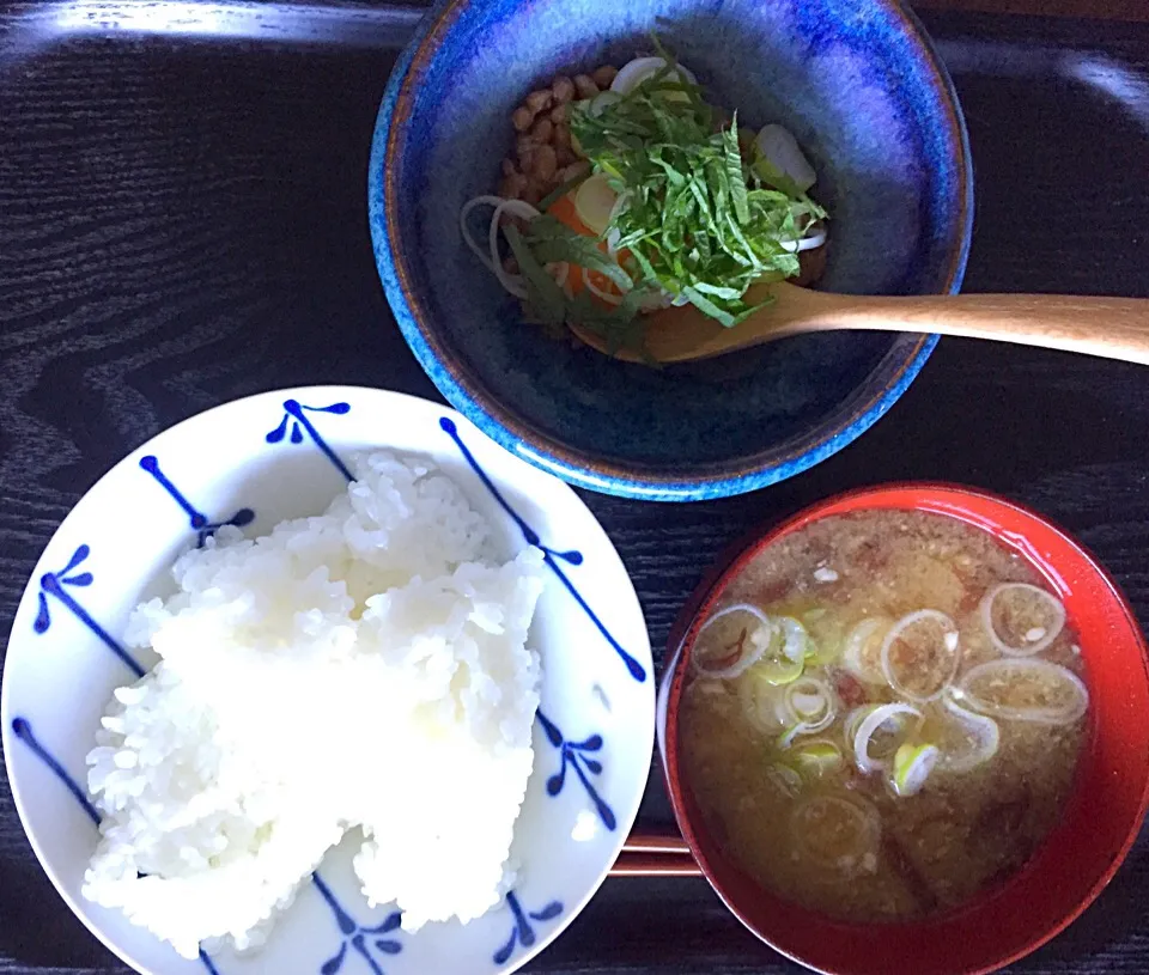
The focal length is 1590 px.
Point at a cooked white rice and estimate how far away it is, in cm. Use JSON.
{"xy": [324, 718], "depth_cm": 35.2}
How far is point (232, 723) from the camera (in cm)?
35.7
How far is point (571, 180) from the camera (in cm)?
34.9
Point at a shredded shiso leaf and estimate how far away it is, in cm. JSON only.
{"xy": [669, 211], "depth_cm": 33.4}
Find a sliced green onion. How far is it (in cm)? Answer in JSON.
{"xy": [1025, 692], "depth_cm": 37.5}
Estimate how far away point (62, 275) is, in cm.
37.0
